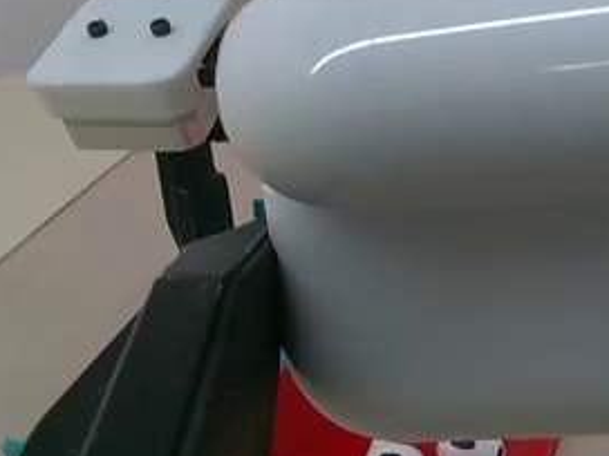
Distance of the case at (511, 200) from the lens? Measure in millimetres. Leave out the unit.
79
Find the distance between the point at (478, 356) and the camera. Measure in millimetres. Leave out the unit.
89
How far away from the viewer does the point at (332, 88) sit? Measure in millimetres. Leave out the unit.
75
I need to know: is the point at (545, 70) over 50 millimeters from the camera? Answer yes or no.
yes
At what distance from the camera does the point at (547, 249) appear? Measure in millimetres. Leave out the unit.
85
Please verify whether the lens is less than 200 millimeters from the point at (305, 83). Answer yes or no.
yes
What is the direct line distance between the case at (511, 200) and the point at (478, 356)? Measure in millimetres. Leave out the unit.
19
